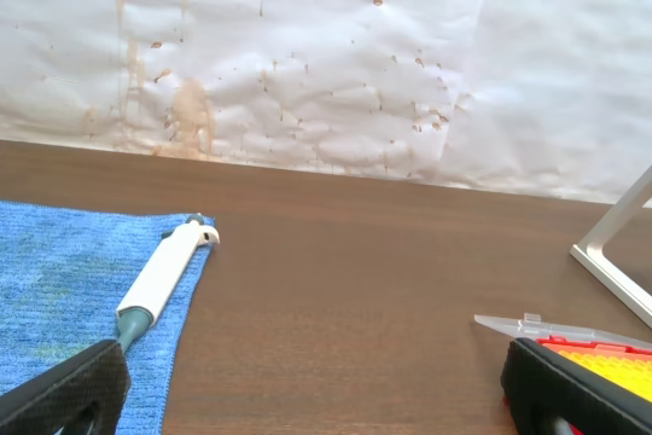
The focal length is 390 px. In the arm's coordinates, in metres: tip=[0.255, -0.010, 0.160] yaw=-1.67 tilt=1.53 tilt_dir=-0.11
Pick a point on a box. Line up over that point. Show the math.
Box: pixel (627, 375)
Going straight down, the gripper lands: below the picture
Error right in the picture ≈ 0.225 m
Error up in the picture ≈ 0.121 m
Picture right, in the arm's axes = (cos(yaw), sin(yaw)) = (cos(-1.67), sin(-1.67)) = (-0.099, -0.995)
Picture up, in the arm's axes = (-sin(yaw), cos(yaw)) = (0.995, -0.099)
Move = error right × picture right + error up × picture up = 0.225 × (-0.099, -0.995) + 0.121 × (0.995, -0.099) = (0.098, -0.236) m
New position = tip + move = (0.255, -0.010) + (0.098, -0.236) = (0.353, -0.246) m
Length of the move = √(0.098² + (-0.236)²) = 0.256 m
Lined up before the move (within 0.02 m)? 0.256 ≥ 0.02, so no
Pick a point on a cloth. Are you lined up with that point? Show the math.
Cloth: pixel (11, 301)
Going straight down, the gripper lands: below the picture
Error right in the picture ≈ -0.224 m
Error up in the picture ≈ 0.158 m
Picture right, in the arm's axes = (cos(yaw), sin(yaw)) = (cos(-1.67), sin(-1.67)) = (-0.099, -0.995)
Picture up, in the arm's axes = (-sin(yaw), cos(yaw)) = (0.995, -0.099)
Move = error right × picture right + error up × picture up = -0.224 × (-0.099, -0.995) + 0.158 × (0.995, -0.099) = (0.179, 0.207) m
New position = tip + move = (0.255, -0.010) + (0.179, 0.207) = (0.434, 0.197) m
Length of the move = √(0.179² + 0.207²) = 0.274 m
Lined up (within 0.02 m)? 0.274 ≥ 0.02, so no
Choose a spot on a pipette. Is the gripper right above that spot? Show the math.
Pipette: pixel (159, 280)
Going straight down, the gripper lands: below the picture
Error right in the picture ≈ -0.114 m
Error up in the picture ≈ 0.189 m
Picture right, in the arm's axes = (cos(yaw), sin(yaw)) = (cos(-1.67), sin(-1.67)) = (-0.099, -0.995)
Picture up, in the arm's axes = (-sin(yaw), cos(yaw)) = (0.995, -0.099)
Move = error right × picture right + error up × picture up = -0.114 × (-0.099, -0.995) + 0.189 × (0.995, -0.099) = (0.199, 0.095) m
New position = tip + move = (0.255, -0.010) + (0.199, 0.095) = (0.454, 0.085) m
Length of the move = √(0.199² + 0.095²) = 0.221 m
Lined up (within 0.02 m)? 0.221 ≥ 0.02, so no
